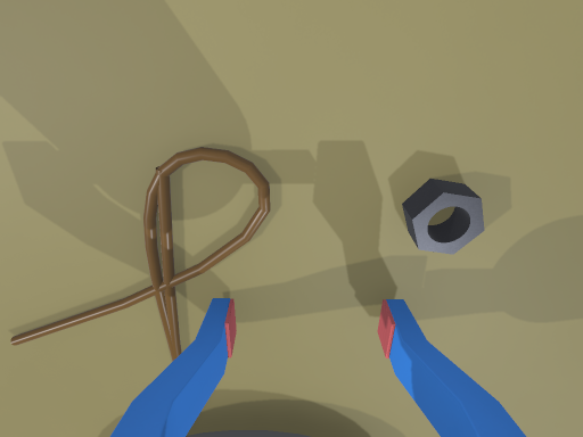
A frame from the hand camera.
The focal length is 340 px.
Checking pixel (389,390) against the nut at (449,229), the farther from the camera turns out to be pixel (389,390).
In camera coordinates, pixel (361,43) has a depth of 11 cm.
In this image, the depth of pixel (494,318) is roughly 17 cm.
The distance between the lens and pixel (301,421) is 22 cm.
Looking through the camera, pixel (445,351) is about 19 cm away.
